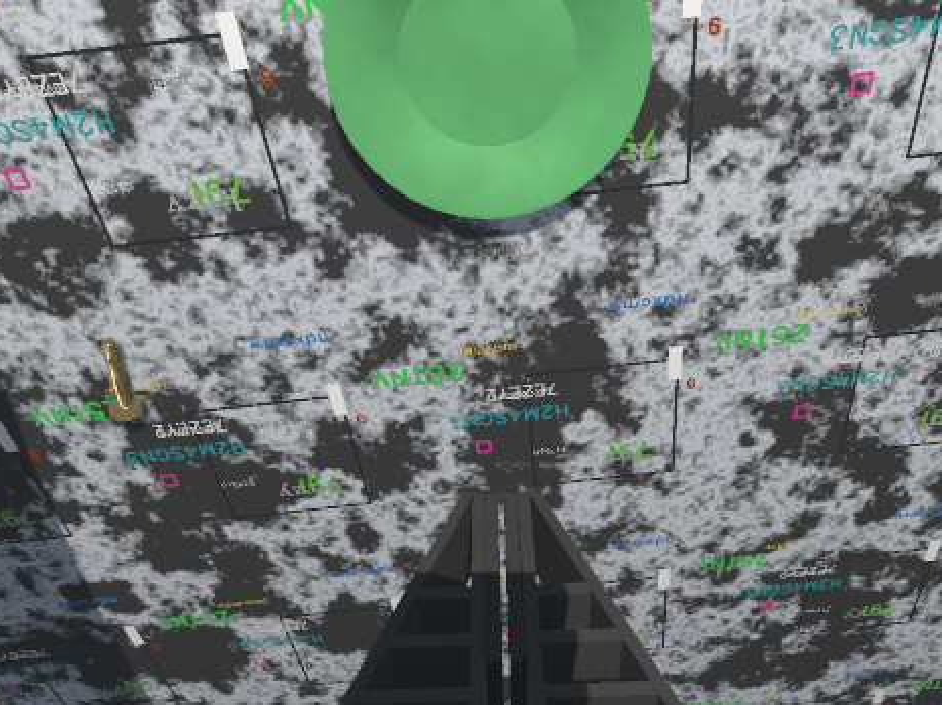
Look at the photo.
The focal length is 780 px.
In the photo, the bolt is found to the left of the gripper.
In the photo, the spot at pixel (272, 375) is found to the left of the gripper.
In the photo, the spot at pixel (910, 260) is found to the right of the gripper.
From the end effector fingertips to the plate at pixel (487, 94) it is 30.8 centimetres.
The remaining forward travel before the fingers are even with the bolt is 29.9 centimetres.
